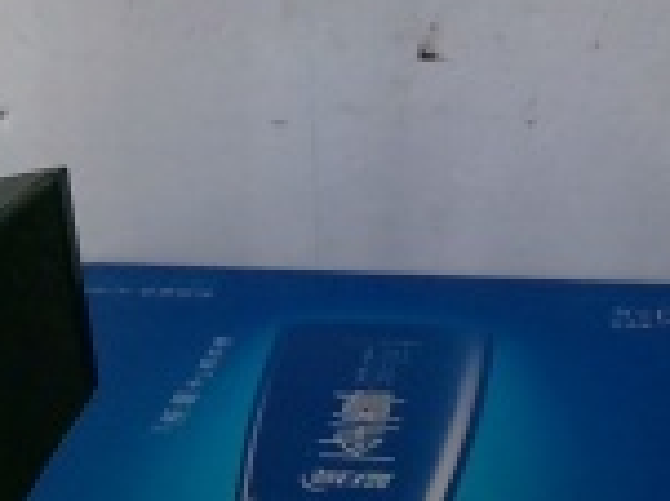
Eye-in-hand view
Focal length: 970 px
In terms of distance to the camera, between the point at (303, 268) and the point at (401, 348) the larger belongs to the point at (303, 268).
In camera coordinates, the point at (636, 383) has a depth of 27.2 centimeters.
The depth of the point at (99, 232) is 36.9 centimeters.
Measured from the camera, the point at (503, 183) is 33.7 centimeters away.
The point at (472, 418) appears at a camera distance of 25.8 centimeters.
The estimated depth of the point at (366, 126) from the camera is 33.7 centimeters.
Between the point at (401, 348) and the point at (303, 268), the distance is 7.4 centimeters.
